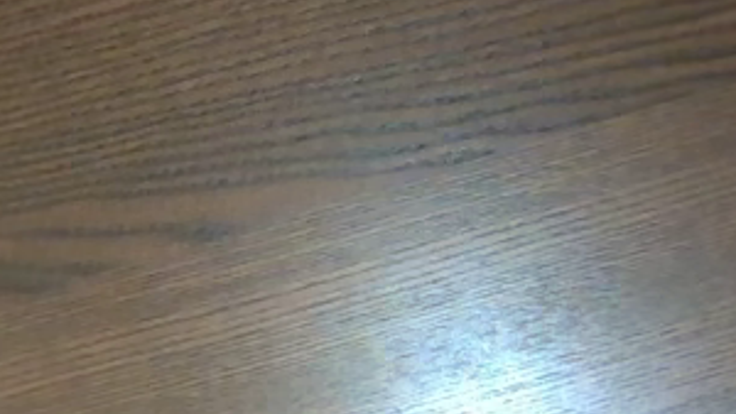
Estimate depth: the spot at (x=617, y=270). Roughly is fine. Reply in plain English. The camera sees the spot at (x=617, y=270) at a depth of 0.26 m.
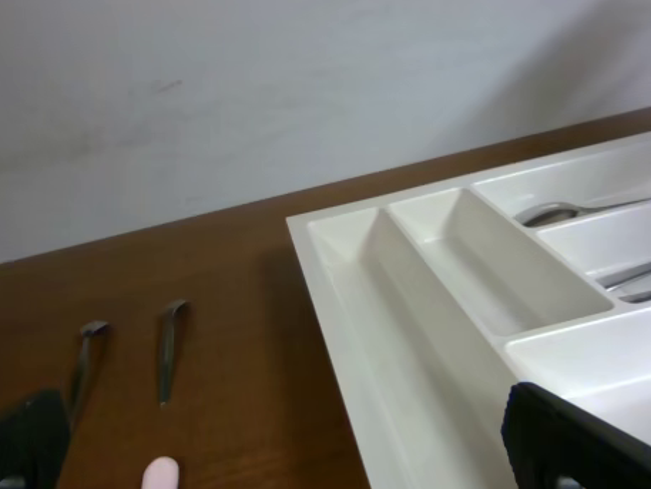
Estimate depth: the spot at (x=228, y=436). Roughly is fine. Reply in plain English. The camera sees the spot at (x=228, y=436) at a depth of 0.30 m.
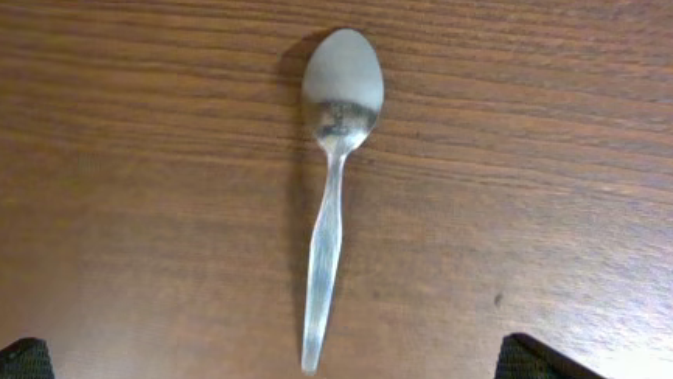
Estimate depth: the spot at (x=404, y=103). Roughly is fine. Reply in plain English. The camera sees the spot at (x=404, y=103) at a depth of 0.18 m.
